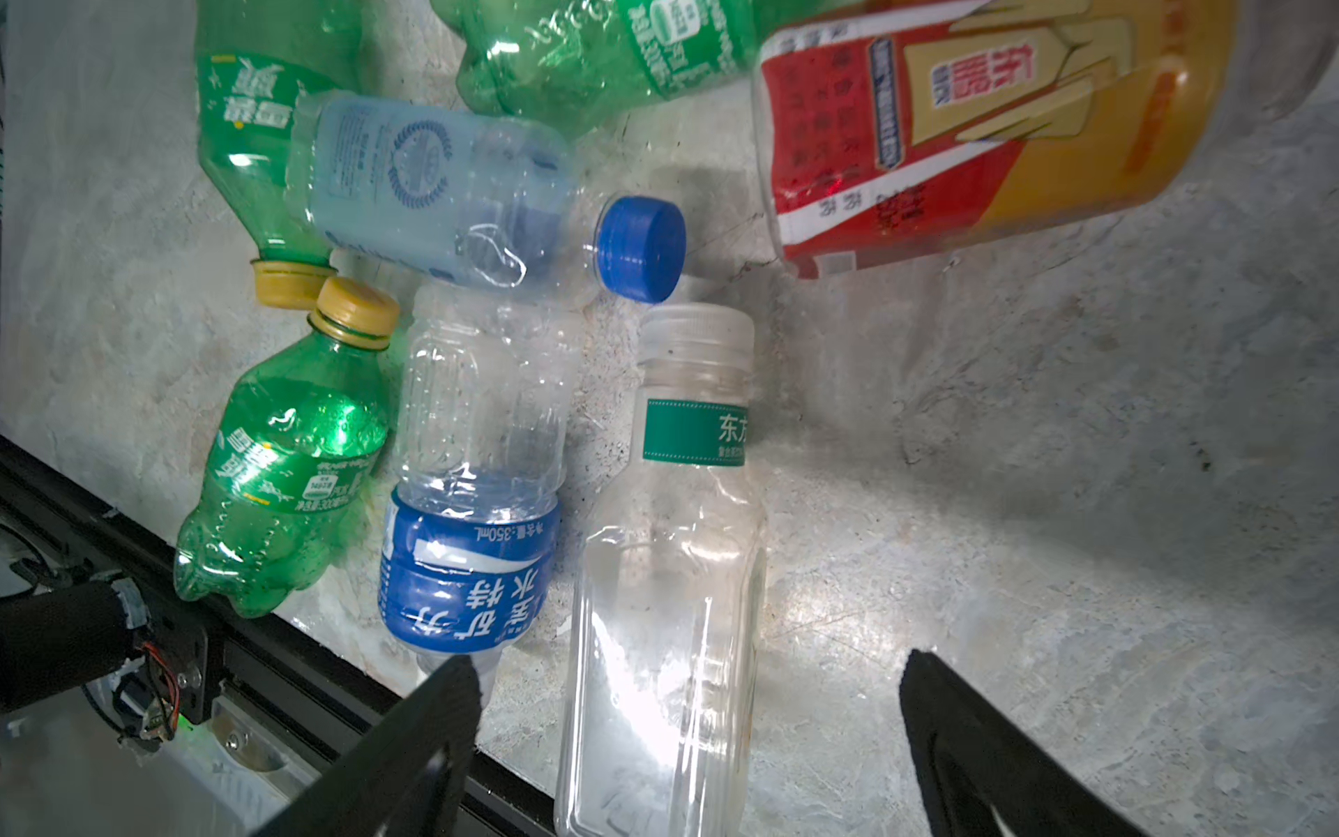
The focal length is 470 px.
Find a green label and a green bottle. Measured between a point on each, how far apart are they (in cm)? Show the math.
Green label: pixel (694, 431), depth: about 14.9 cm
Green bottle: pixel (304, 428), depth: about 20.5 cm
Difference across the image: about 17.0 cm
Depth difference = 20.5 - 14.9 = 5.6 cm
Total distance = sqrt(difference across the image^2 + depth difference^2) = sqrt(17.0^2 + 5.6^2) = 17.9 cm
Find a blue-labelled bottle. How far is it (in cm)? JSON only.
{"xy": [453, 193], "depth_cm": 15.6}
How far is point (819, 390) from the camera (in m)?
0.173
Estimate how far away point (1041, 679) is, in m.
0.153
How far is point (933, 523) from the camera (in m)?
0.162
